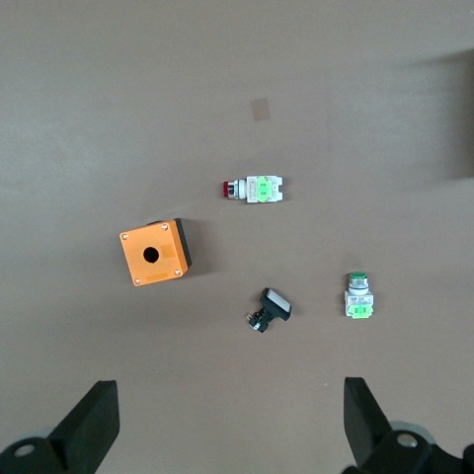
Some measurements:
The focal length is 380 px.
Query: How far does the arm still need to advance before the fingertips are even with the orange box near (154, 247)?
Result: 35.3 centimeters from the fingertips.
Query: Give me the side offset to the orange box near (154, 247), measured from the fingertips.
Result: Should be 12.9 centimeters left.
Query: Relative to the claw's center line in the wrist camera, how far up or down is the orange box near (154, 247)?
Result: Move 2.3 centimeters up.
